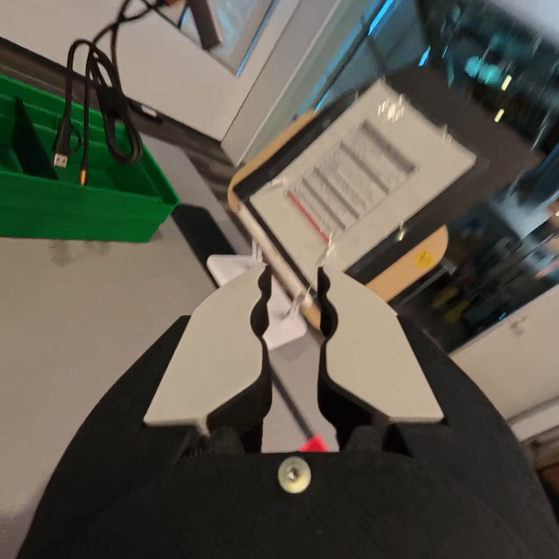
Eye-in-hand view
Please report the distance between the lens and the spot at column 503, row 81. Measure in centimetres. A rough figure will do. Roughly 331 centimetres.
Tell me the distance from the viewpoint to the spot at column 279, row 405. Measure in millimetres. I'd estimate 432 millimetres.
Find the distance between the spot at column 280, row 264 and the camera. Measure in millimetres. 432 millimetres.
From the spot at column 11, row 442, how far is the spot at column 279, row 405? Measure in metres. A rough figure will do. It comes to 0.30 metres.
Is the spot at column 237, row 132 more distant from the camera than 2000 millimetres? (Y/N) Y
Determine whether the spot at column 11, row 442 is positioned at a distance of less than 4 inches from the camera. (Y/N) N
